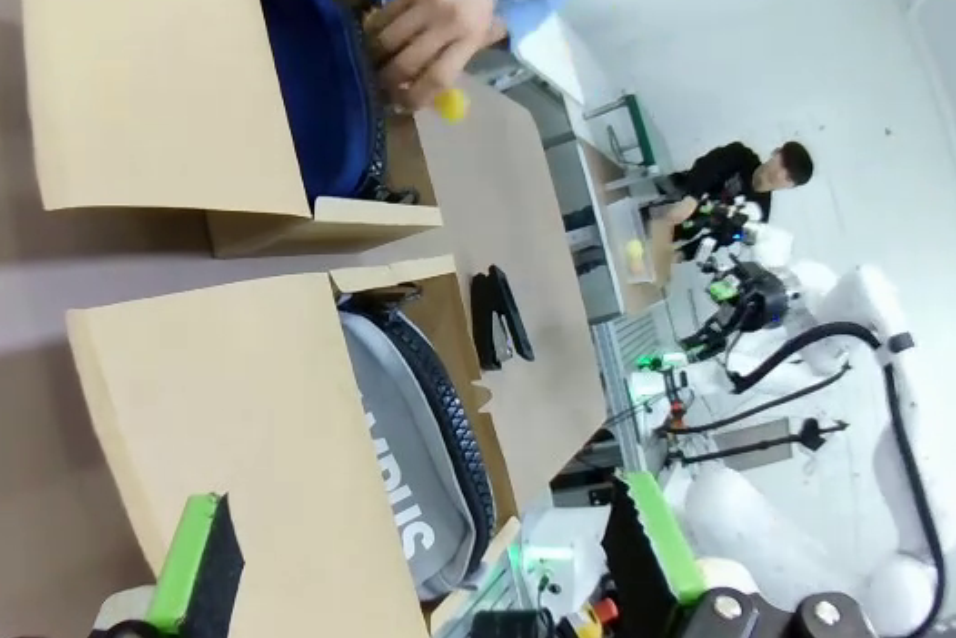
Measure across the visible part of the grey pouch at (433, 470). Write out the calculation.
Actual size ≈ 19.6 cm
Edges: (386, 305), (465, 581)
Size in pixels = √((465 − 386)² + (581 − 305)²) = 287 px
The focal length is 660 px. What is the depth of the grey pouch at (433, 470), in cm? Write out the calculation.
Depth = focal length × actual size ÷ size in pixels = 660 × 19.6 ÷ 287 = 45.1 cm
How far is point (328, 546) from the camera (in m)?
0.309
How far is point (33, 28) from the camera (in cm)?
21.2
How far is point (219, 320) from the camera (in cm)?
28.5
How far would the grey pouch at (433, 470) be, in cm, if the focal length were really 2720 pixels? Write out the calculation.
Depth = focal length × actual size ÷ size in pixels = 2720 × 19.6 ÷ 287 = 185.8 cm
